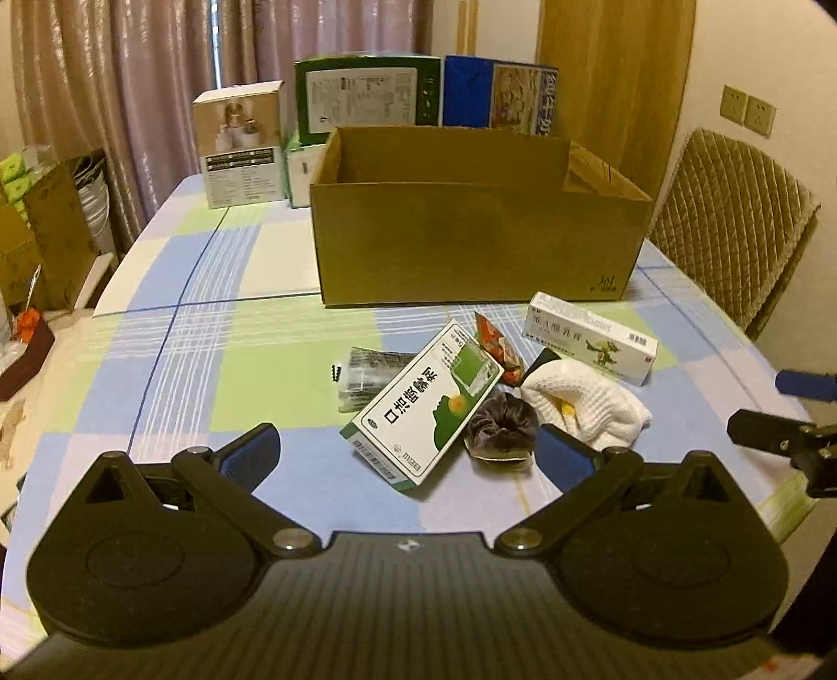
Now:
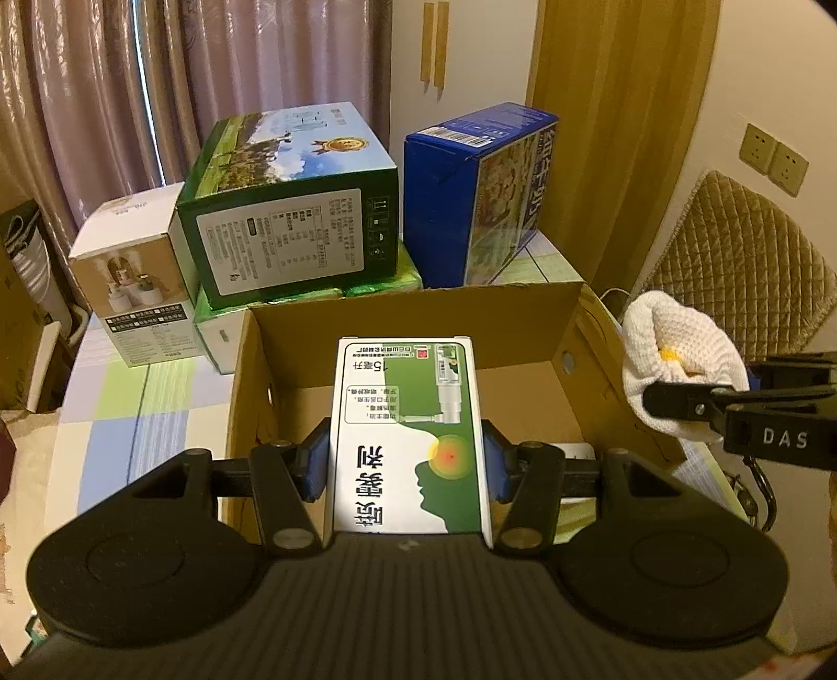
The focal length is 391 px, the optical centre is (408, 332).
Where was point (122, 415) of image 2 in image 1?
[200, 231]
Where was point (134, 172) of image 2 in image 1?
hidden
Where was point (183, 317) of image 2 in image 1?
[271, 160]
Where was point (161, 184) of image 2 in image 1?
hidden
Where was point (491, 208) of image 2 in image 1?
[505, 109]
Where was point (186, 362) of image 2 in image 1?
[262, 205]
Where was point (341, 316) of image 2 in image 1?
[399, 140]
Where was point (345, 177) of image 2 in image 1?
[408, 60]
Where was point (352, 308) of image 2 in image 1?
[407, 135]
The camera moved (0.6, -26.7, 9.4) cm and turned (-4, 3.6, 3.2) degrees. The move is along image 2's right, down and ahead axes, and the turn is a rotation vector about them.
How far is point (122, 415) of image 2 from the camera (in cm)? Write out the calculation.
In image 1: (200, 231)
Lens distortion: too large to triangulate
Depth by eye ≈ 37.8 cm
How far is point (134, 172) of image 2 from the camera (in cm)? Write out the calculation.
In image 1: hidden, so can't triangulate
Depth by eye ≈ 103.8 cm
